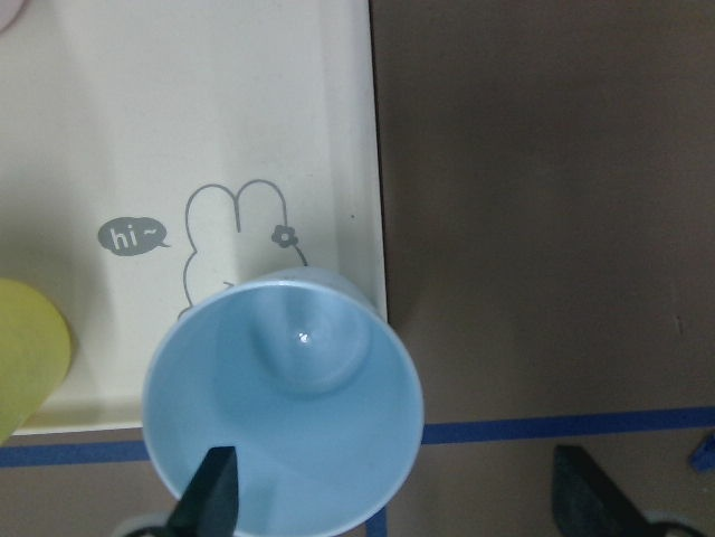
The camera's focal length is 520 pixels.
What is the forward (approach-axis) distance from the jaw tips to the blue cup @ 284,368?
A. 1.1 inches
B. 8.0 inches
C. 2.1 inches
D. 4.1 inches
C
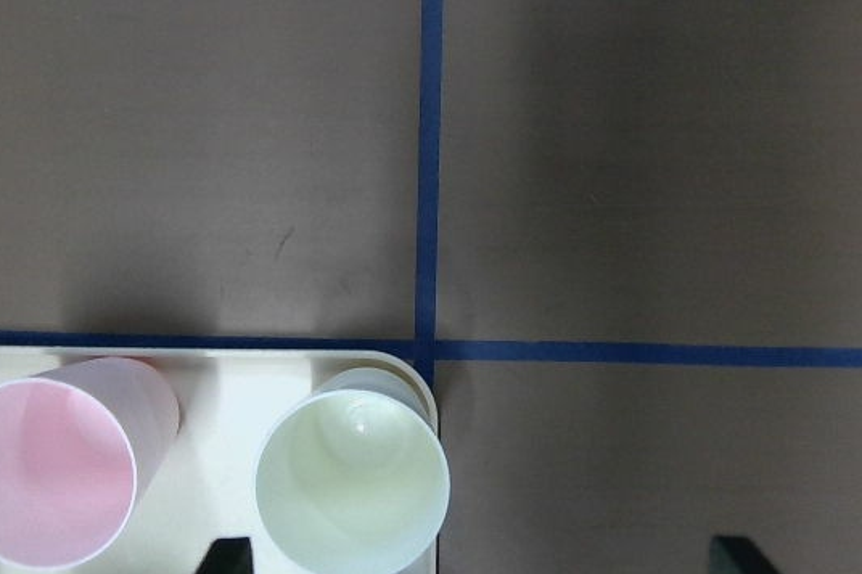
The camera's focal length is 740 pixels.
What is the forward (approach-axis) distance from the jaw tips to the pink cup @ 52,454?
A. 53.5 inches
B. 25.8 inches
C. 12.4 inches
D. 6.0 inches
D
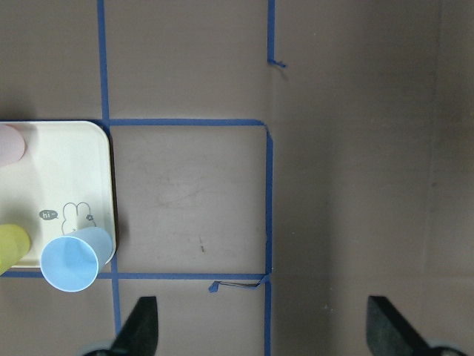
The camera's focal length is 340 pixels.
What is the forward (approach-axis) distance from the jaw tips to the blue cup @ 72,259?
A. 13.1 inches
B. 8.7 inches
A
